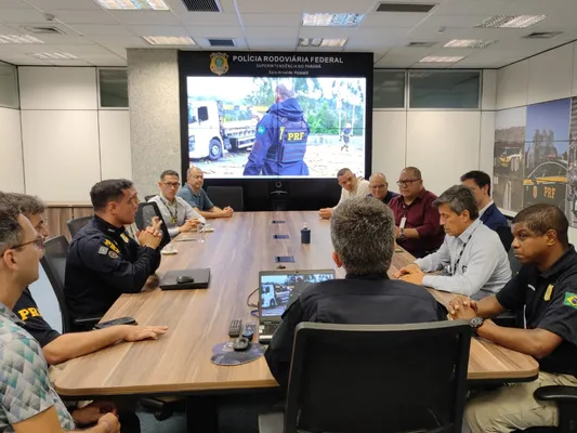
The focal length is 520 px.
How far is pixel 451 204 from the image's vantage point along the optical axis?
8.99 ft

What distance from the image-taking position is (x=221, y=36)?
6.62 m

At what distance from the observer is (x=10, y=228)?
147cm

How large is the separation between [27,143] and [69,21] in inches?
154

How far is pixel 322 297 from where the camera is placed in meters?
1.52

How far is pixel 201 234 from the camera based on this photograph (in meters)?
4.48

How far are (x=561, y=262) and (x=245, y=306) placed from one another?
133 cm

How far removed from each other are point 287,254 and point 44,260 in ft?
4.96

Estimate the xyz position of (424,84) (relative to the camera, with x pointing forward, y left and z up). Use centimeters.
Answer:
(867, -231, 222)

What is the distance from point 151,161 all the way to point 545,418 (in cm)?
689

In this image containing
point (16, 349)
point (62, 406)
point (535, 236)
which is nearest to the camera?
point (16, 349)

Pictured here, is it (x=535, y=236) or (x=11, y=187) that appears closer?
(x=535, y=236)

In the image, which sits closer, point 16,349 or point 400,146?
point 16,349

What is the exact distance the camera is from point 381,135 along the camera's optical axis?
28.6 ft

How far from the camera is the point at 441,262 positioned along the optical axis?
3.09m

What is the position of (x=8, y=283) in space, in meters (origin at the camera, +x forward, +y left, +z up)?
(1.48, 0.78, -0.19)

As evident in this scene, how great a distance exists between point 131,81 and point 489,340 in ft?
22.7

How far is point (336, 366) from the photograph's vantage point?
134cm

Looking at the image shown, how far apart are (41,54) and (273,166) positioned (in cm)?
377

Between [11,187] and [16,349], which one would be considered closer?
[16,349]

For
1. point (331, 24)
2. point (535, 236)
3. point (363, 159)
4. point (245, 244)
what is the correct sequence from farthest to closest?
point (363, 159) → point (331, 24) → point (245, 244) → point (535, 236)

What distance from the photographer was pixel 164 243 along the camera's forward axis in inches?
171

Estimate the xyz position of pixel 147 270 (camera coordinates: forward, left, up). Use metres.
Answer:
(2.67, 0.71, -0.27)
